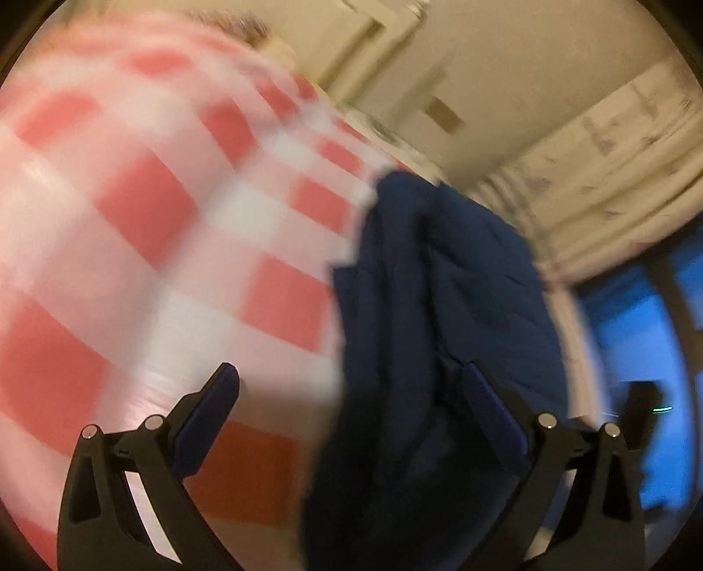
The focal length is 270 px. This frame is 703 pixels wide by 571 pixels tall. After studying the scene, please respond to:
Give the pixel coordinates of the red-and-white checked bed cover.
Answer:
(154, 220)

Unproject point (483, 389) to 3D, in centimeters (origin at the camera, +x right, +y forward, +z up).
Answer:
(4.9, 8.7, -3.7)

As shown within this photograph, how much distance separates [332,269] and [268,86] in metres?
0.239

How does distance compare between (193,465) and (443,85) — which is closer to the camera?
(193,465)

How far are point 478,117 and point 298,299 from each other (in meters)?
1.169

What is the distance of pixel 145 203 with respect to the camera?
0.382ft

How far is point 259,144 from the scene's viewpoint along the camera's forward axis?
0.225 m

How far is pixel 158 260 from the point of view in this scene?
0.123m

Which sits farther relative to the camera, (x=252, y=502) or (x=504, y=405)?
(x=252, y=502)

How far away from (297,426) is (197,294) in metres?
0.098

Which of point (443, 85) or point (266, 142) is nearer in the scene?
point (266, 142)

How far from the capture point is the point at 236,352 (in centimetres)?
14.4

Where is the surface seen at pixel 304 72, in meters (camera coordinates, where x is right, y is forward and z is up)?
(-0.170, 0.772, 0.818)

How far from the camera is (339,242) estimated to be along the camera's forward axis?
0.241 m

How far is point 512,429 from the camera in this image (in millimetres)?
65

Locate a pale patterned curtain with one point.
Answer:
(615, 176)

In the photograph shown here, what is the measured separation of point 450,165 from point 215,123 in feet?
3.866

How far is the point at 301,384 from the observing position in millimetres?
159

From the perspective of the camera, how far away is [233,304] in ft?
0.513
